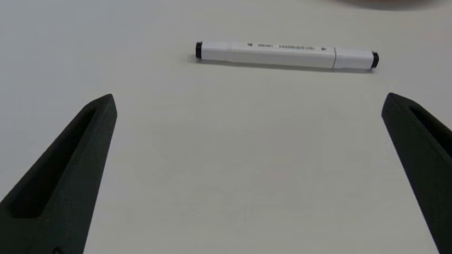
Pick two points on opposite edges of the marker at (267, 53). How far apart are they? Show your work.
Real size ~ 15.1 cm
Edge pixels: (195, 48), (378, 61)
Size in the image = sqrt((378 - 195)**2 + (61 - 48)**2) = 183 px
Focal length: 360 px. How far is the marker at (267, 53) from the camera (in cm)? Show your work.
Depth = focal length * real size / size in the image = 360 * 15.1 / 183 = 29.7 cm
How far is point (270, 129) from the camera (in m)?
0.249
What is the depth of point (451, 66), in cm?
30.9
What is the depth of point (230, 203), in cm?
20.6
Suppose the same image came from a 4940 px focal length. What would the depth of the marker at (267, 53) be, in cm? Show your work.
Depth = focal length * real size / size in the image = 4940 * 15.1 / 183 = 407.6 cm
